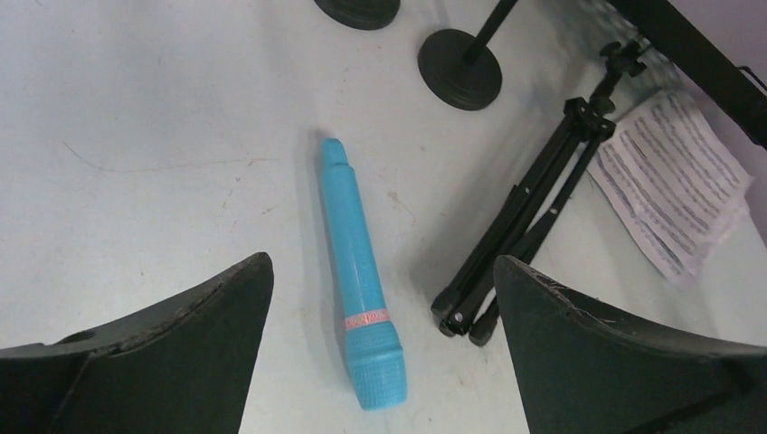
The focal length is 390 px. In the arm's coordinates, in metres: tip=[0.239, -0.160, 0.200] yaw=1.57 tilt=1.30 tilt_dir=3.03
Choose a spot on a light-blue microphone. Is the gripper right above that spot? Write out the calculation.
Light-blue microphone: at (374, 348)
Where the gripper would land: (300, 326)
Gap right in the picture ≈ 0.049 m
Gap up in the picture ≈ -0.020 m
Picture right, in the arm's axes = (cos(yaw), sin(yaw)) = (cos(1.57), sin(1.57)) = (0.001, 1.000)
Picture up, in the arm's axes = (-sin(yaw), cos(yaw)) = (-1.000, 0.001)
Move = gap right × picture right + gap up × picture up = 0.049 × (0.001, 1.000) + (-0.020) × (-1.000, 0.001) = (0.020, 0.049) m
New position = tip + move = (0.239, -0.160) + (0.020, 0.049) = (0.259, -0.111) m
Distance to move = √(0.020² + 0.049²) = 0.053 m
Lined up (within 0.02 m)? 0.053 ≥ 0.02, so no
